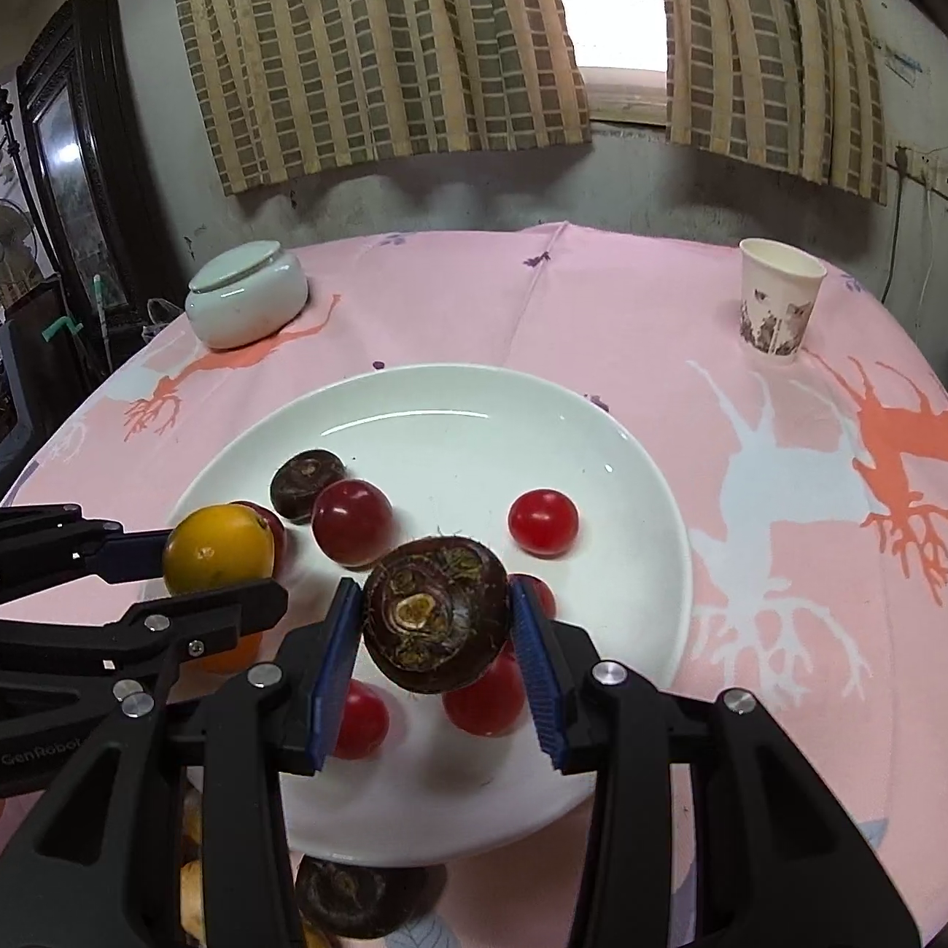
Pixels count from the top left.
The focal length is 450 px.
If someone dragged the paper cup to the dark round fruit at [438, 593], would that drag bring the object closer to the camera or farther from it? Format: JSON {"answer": "closer"}
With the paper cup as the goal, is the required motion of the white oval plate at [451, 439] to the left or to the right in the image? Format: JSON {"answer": "right"}
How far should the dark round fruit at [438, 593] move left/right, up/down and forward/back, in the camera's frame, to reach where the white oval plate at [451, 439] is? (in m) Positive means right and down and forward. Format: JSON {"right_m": 0.007, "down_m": -0.051, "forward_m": 0.143}
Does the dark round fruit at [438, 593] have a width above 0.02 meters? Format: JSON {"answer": true}
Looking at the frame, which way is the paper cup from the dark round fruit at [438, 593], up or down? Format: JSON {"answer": "up"}
